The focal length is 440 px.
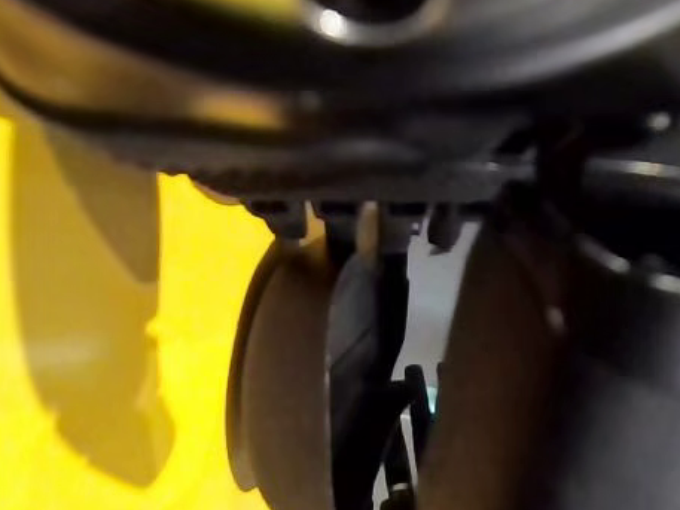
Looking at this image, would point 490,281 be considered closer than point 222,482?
Yes

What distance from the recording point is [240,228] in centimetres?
15.3

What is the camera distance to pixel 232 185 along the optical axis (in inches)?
2.99

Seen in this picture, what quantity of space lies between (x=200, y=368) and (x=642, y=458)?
12.7 centimetres

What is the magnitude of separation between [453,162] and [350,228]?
9.5 cm

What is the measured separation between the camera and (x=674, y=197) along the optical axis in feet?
0.143

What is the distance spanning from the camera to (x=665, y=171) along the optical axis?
0.145 ft

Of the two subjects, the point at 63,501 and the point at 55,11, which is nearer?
the point at 55,11

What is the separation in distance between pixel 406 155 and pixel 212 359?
0.373 feet

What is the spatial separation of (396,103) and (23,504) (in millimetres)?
100

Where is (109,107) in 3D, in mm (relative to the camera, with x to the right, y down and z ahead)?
(-28, -18, 57)

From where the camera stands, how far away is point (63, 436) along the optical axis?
94 mm

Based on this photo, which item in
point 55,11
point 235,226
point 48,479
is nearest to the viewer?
point 55,11

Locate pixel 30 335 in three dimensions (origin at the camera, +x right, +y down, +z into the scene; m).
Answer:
(-0.056, 0.015, 0.083)

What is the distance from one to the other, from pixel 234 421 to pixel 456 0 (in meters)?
0.166

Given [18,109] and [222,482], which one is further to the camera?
[222,482]

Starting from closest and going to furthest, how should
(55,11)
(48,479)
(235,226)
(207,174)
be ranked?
(55,11), (207,174), (48,479), (235,226)

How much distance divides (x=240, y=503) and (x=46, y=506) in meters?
0.114

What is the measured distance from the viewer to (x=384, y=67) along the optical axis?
1.89 inches

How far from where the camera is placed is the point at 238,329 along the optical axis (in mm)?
163

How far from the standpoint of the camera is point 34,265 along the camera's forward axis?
0.082 m

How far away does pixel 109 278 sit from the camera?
3.93 inches

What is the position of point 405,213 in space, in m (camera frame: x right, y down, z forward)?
(0.017, -0.010, 0.111)
